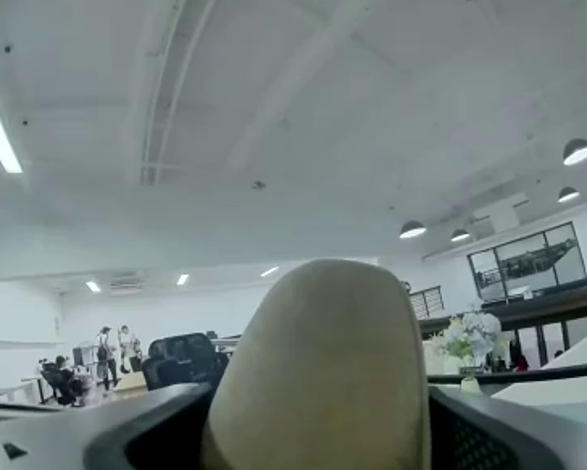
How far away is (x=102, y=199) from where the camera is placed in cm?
326.3

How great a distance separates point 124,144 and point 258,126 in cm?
168.2

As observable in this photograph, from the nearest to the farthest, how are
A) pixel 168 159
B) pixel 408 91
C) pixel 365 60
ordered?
1. pixel 365 60
2. pixel 408 91
3. pixel 168 159

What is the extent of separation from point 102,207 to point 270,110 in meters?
2.819

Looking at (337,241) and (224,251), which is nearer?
(224,251)

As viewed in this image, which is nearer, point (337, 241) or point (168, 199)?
point (168, 199)

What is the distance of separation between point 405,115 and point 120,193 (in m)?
4.318

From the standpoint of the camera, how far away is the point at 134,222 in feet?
11.473

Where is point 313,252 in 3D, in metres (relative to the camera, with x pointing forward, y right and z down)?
(4.766, 0.394, 0.345)

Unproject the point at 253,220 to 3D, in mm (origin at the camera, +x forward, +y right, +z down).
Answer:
(4238, -683, -256)

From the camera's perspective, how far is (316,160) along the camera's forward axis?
395.3 centimetres

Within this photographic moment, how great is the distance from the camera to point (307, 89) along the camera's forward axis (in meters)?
2.726

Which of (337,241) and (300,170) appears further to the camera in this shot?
(337,241)

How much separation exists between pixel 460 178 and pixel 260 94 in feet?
14.308

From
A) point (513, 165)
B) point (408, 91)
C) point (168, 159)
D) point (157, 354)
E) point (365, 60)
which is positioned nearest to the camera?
point (157, 354)

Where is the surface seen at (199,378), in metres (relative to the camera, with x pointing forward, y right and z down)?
(1.328, -0.614, 0.878)

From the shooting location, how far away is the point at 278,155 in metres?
3.758

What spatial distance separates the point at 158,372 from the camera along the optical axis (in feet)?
4.362

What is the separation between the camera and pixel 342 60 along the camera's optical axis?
2.390 m

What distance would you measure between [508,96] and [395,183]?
8.459ft

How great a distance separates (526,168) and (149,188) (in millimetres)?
7349

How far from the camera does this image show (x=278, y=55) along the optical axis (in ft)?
7.490

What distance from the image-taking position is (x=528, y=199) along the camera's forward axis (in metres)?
4.461
